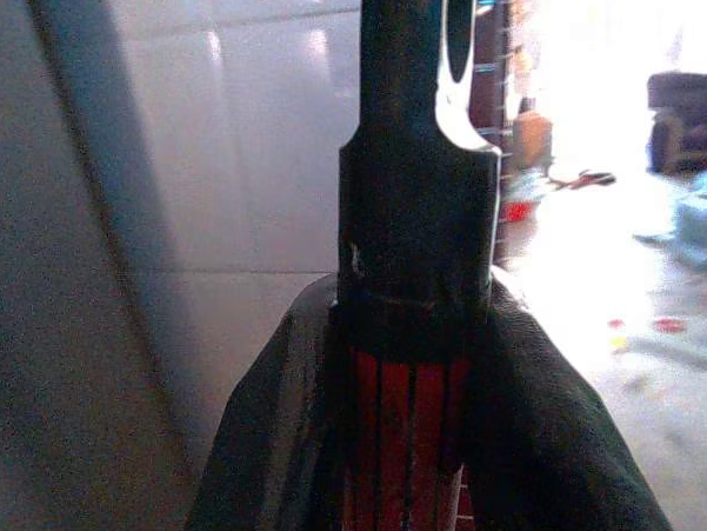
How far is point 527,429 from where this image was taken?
60 mm

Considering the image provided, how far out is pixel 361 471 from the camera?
0.257 ft

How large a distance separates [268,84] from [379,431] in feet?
1.251

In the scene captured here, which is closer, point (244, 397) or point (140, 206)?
point (244, 397)

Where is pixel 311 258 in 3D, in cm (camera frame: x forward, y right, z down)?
(46.6, -4.2, -0.7)

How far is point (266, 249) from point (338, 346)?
0.414 m

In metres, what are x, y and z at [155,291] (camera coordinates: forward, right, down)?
(0.539, -0.221, 0.029)

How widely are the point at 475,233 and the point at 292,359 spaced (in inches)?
1.20

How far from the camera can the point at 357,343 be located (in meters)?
0.071

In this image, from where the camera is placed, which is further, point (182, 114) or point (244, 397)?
point (182, 114)

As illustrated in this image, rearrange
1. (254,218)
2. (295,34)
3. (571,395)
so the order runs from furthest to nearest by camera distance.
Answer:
(254,218) > (295,34) > (571,395)

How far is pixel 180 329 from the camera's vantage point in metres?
0.553

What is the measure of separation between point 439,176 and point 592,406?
0.035 metres

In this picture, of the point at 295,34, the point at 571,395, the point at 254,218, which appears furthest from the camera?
the point at 254,218

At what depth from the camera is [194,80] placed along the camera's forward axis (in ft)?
1.375

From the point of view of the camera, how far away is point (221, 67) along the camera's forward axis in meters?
0.408

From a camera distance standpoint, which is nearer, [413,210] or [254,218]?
[413,210]

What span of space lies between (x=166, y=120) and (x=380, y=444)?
44.0 cm

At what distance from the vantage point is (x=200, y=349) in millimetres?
559

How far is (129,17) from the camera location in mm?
409

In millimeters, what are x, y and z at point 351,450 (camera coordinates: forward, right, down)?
(77, 0, 30)

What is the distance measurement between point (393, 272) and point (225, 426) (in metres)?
0.031

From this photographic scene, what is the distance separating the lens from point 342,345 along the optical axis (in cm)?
7.2
